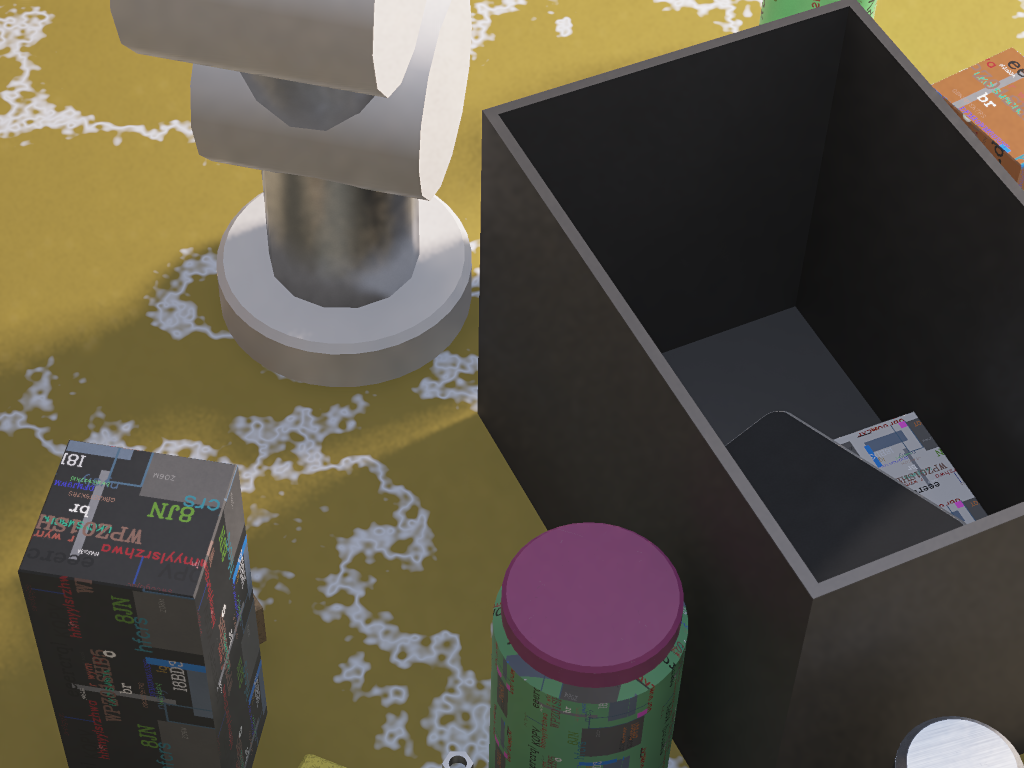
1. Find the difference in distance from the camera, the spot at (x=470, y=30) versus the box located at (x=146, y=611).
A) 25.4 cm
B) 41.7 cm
A
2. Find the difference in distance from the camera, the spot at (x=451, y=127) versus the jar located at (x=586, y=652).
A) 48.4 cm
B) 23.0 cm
B
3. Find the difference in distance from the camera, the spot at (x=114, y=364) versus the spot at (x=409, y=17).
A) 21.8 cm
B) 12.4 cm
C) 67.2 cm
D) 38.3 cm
A
